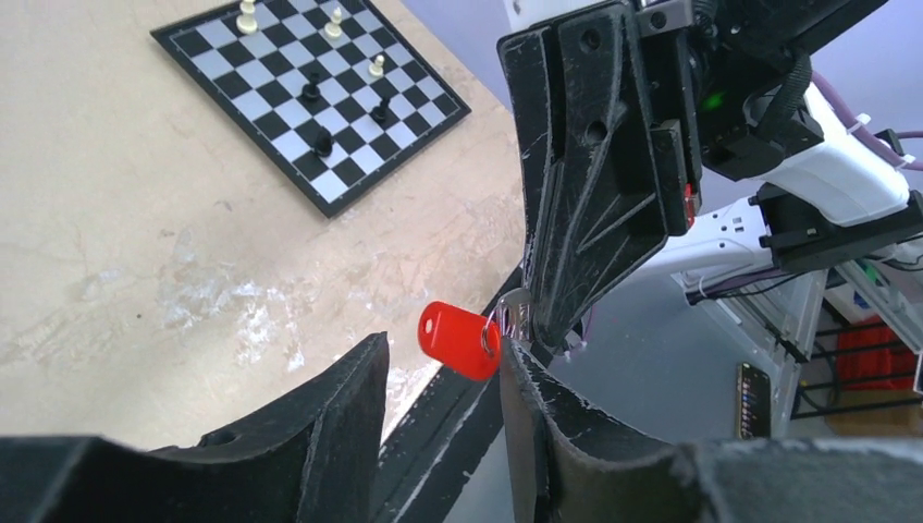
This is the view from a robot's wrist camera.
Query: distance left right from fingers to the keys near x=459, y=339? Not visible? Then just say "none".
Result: 0.5 centimeters right.
